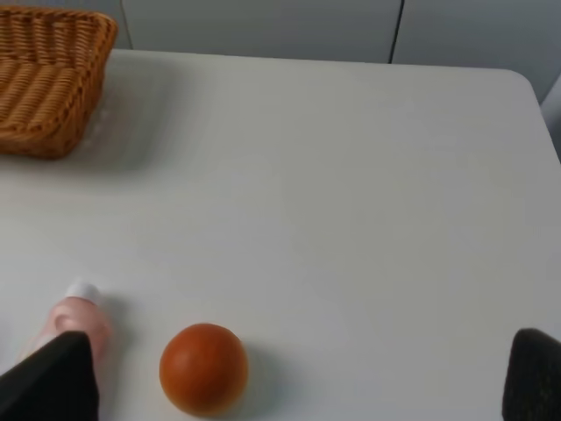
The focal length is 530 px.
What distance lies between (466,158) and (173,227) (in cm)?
32.2

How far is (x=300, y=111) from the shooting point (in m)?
0.615

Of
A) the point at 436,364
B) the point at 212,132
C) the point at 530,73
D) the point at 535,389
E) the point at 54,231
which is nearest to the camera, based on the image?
the point at 535,389

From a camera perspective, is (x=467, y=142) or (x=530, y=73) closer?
(x=467, y=142)

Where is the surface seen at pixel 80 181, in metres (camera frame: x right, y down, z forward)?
(-0.203, -0.034, 0.544)

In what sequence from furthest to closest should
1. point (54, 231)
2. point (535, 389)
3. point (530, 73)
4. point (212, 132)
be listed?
point (530, 73)
point (212, 132)
point (54, 231)
point (535, 389)

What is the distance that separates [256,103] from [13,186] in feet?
0.902

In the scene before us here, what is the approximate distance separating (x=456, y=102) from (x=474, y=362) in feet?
1.059

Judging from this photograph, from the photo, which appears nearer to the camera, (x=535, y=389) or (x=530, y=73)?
(x=535, y=389)

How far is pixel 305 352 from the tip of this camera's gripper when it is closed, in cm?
33.4

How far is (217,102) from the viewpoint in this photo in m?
0.621

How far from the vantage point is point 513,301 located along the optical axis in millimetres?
476

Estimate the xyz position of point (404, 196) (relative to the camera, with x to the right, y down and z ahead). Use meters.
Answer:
(0.129, -0.018, 0.543)

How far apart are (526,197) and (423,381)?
0.236m

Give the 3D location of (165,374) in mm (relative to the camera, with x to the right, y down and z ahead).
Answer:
(-84, 118, 392)

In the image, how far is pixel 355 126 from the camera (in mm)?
603

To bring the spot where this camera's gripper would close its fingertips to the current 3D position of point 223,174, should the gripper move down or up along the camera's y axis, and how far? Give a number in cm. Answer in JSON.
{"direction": "up", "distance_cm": 7.3}

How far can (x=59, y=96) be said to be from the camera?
1.936ft

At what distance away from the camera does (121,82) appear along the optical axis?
0.635 metres

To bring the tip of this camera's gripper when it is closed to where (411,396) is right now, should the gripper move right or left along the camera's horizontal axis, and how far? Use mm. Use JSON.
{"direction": "right", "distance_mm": 101}

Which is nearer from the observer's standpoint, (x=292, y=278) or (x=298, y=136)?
(x=292, y=278)

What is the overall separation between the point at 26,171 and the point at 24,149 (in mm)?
24

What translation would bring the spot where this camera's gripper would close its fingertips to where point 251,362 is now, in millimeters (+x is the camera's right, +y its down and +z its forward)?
(-28, 91, 316)

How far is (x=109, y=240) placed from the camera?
19.75 inches

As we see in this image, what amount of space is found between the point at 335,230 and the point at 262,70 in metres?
0.251

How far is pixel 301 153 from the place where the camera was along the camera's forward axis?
575 mm

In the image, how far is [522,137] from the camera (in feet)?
1.968
